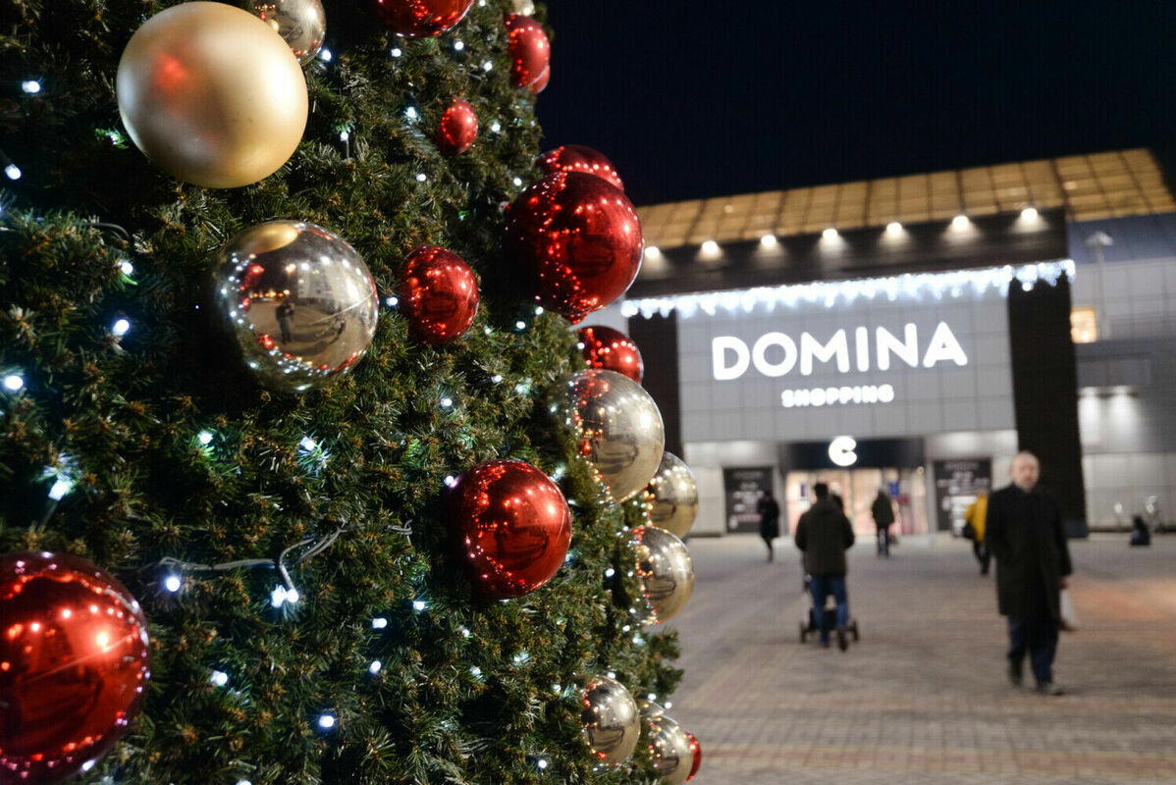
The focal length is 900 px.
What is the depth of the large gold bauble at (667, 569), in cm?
316.4
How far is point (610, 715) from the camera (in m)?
2.420
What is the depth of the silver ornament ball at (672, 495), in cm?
351.6
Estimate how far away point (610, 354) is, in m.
3.393
